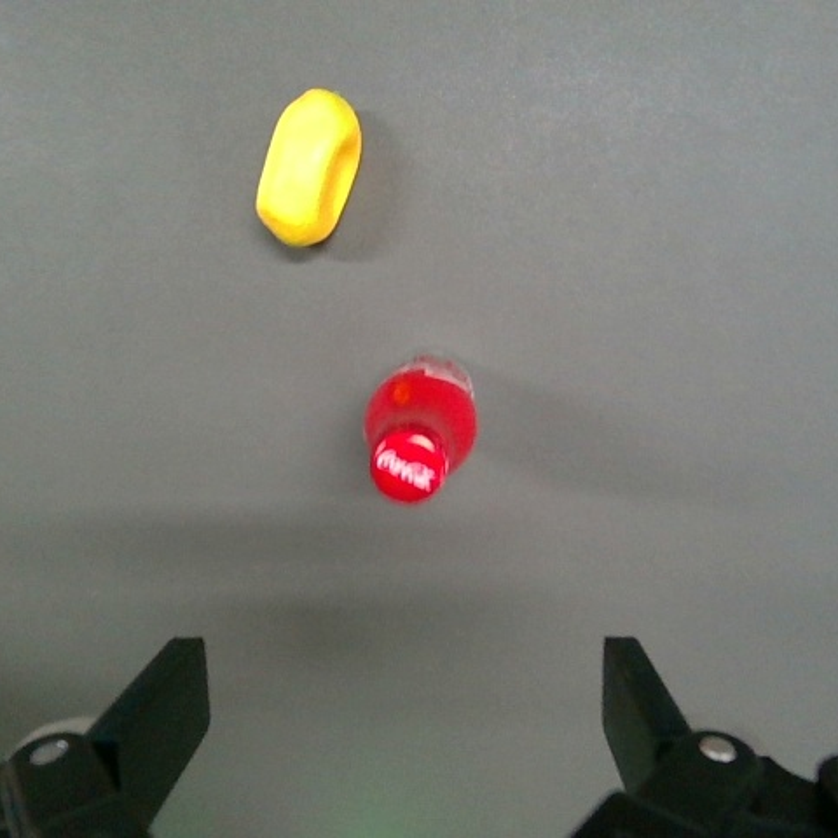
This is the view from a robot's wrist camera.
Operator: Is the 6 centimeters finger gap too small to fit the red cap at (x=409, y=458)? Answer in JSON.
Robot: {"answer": false}
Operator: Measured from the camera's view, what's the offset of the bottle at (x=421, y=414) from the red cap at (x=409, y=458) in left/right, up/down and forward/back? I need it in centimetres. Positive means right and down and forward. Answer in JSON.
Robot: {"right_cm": 0.4, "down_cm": -1.5, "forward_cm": 2.4}
